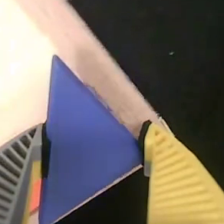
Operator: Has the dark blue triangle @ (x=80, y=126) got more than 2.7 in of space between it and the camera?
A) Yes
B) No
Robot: A
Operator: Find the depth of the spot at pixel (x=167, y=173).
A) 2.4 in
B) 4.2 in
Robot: B
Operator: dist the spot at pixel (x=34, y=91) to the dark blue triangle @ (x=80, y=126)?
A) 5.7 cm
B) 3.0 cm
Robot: B
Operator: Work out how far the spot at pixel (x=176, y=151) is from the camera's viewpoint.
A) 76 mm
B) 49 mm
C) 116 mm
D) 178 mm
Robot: C
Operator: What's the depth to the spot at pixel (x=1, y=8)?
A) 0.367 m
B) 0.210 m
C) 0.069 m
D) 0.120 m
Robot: D
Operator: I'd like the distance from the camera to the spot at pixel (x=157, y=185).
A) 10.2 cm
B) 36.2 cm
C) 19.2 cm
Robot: A
